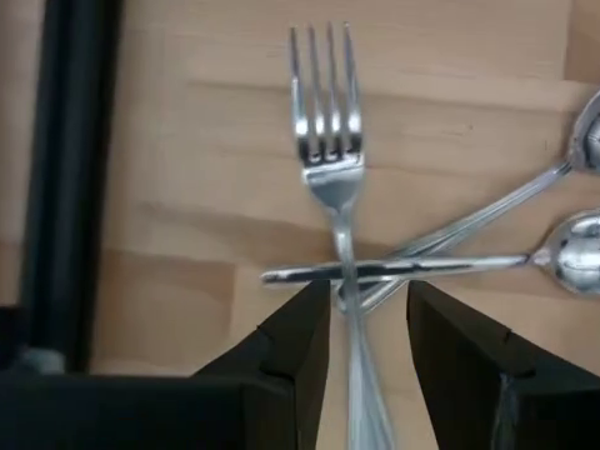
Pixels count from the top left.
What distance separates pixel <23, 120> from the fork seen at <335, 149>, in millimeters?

134 millimeters.

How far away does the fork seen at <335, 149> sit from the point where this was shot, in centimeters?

17.3 centimeters.

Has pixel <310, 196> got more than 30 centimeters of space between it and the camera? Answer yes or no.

No.

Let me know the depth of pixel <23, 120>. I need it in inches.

7.0 inches.

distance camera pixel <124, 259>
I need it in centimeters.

17.8 centimeters.

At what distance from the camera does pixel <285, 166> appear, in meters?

0.175 meters.

